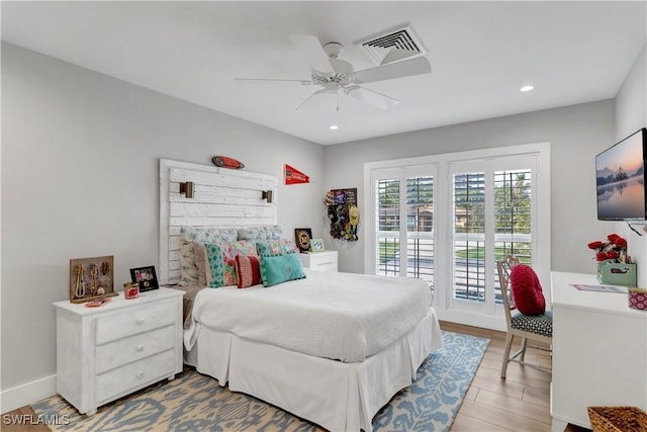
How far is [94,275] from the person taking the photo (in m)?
2.58

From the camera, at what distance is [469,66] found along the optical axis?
2.64 metres

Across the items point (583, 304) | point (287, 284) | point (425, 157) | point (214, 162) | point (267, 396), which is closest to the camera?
point (583, 304)

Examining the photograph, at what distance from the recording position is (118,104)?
2893 millimetres

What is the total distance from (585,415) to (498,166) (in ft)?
9.05

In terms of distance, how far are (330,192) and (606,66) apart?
360 centimetres

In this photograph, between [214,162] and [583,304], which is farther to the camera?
[214,162]

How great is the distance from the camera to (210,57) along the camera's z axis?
2.49 meters

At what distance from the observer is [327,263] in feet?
15.8

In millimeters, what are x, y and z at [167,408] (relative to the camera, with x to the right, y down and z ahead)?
(-1118, 1374, 2342)

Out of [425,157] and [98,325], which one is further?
[425,157]

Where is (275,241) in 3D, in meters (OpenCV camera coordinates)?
(-0.52, 0.27, 3.55)

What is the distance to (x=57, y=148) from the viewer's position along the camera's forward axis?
2.54 meters

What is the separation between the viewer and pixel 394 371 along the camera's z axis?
243 cm

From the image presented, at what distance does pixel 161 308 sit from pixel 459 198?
11.9 feet

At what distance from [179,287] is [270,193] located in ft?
5.56

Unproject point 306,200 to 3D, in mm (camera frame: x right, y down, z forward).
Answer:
(-261, -237, 5121)

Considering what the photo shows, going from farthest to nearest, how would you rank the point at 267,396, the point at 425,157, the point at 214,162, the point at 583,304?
the point at 425,157 > the point at 214,162 > the point at 267,396 > the point at 583,304

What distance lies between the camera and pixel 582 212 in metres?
3.51

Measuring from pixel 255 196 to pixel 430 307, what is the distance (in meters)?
2.43

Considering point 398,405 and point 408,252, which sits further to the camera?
point 408,252

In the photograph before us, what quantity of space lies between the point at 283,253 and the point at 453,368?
6.38ft

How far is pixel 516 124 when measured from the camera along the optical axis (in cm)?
388
